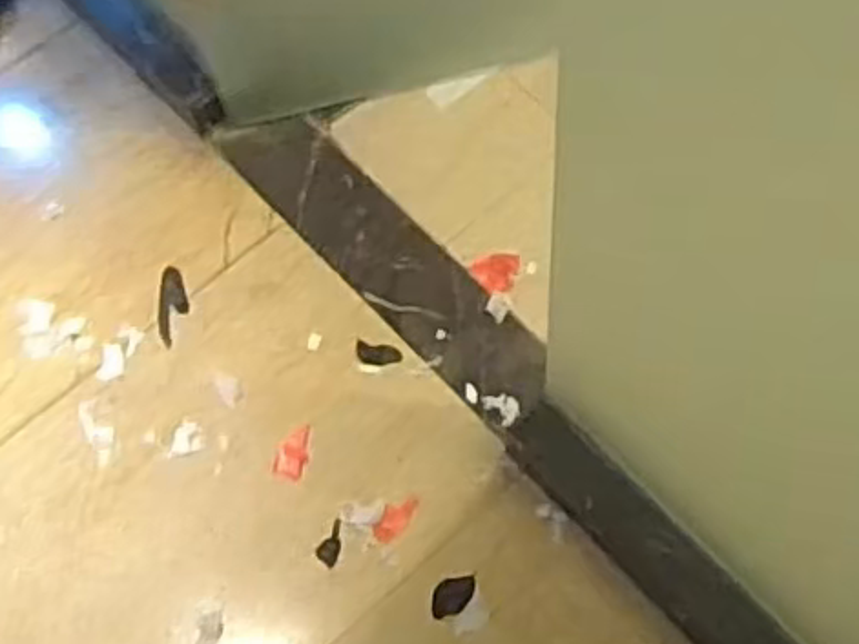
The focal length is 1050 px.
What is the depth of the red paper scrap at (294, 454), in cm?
153.0
